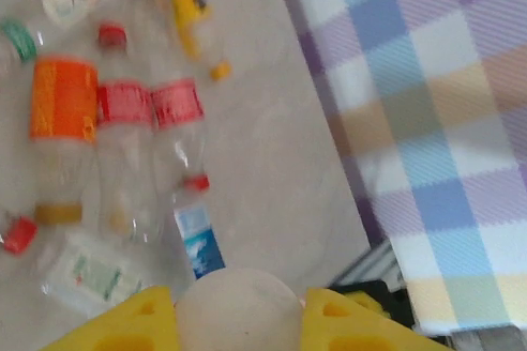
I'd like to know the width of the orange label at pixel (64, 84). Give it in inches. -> The orange label at pixel (64, 84): about 2.1 in.
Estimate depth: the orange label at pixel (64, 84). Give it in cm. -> Approximately 37.7 cm.
